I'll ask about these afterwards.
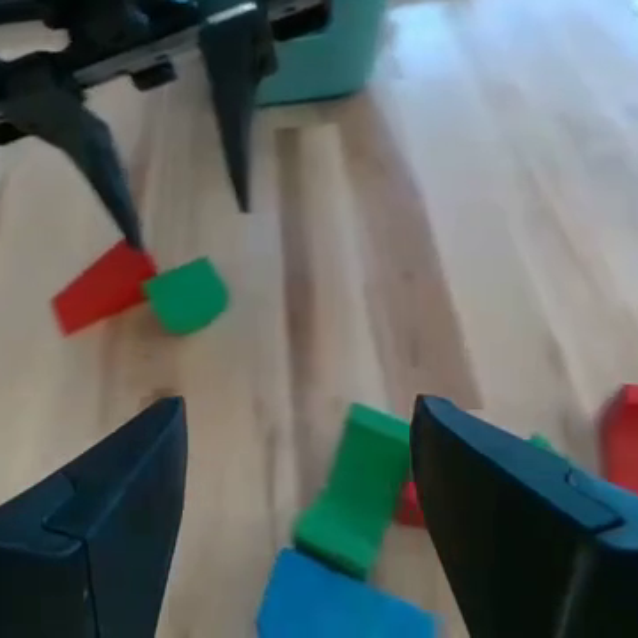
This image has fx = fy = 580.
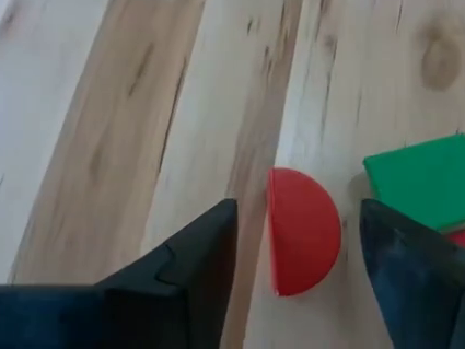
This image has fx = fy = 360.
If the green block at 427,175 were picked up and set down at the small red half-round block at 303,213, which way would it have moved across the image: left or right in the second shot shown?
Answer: left
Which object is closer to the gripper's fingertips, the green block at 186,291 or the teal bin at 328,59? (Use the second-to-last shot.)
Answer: the green block
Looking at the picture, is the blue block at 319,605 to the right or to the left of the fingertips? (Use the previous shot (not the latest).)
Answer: right
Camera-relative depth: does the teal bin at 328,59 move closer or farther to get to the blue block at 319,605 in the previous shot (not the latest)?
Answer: closer
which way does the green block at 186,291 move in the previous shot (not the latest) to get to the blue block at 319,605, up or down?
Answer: down
